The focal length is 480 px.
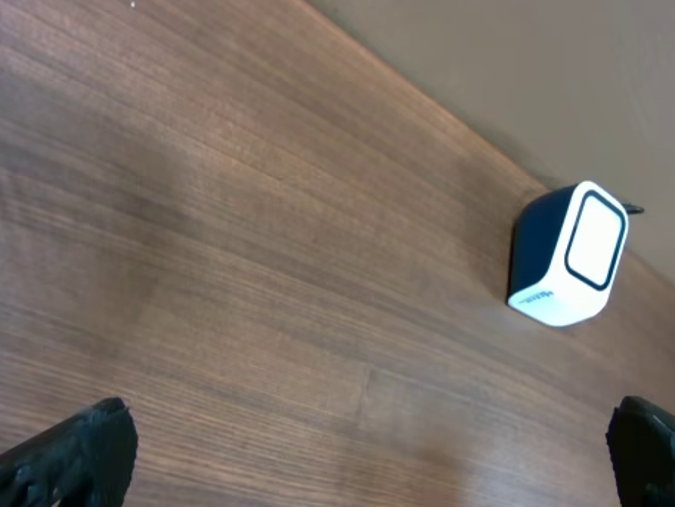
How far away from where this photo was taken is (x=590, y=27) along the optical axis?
38.2cm

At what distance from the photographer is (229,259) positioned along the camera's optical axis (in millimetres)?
327

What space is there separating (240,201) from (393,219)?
0.136 meters

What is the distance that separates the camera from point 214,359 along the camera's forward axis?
0.304 meters

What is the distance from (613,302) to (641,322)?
6.5 cm

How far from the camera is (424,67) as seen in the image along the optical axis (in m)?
0.463

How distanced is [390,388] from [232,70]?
26.9 cm

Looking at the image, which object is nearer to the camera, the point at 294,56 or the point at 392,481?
the point at 392,481

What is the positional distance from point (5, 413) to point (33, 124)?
0.520ft

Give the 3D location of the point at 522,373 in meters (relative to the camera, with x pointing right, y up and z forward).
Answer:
(0.176, -0.114, 0.445)

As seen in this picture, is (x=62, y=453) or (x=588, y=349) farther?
(x=588, y=349)

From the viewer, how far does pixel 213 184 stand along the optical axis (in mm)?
335

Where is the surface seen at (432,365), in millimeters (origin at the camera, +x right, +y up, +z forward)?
(78, -93, 391)

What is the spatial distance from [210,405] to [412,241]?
21.3 centimetres

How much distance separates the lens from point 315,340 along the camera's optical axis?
1.124ft

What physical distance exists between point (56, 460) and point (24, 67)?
11.64 inches

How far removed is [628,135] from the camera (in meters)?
0.464

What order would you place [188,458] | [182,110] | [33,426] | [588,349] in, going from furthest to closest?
[588,349] → [182,110] → [188,458] → [33,426]

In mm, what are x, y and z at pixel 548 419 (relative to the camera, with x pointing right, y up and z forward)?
(204, -160, 448)

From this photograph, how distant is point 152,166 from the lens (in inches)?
12.48

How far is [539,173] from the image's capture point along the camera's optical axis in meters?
0.541

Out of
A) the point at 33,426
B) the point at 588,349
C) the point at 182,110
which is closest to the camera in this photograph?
the point at 33,426
